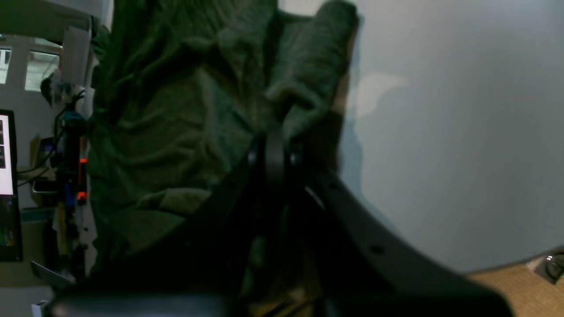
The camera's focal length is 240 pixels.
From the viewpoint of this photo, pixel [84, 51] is 639mm away.
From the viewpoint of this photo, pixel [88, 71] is 661mm away.
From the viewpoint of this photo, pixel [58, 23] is 591mm away.
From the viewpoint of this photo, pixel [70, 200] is 680mm away.
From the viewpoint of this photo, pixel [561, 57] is 75mm away.
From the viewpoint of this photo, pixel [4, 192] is 763mm away.
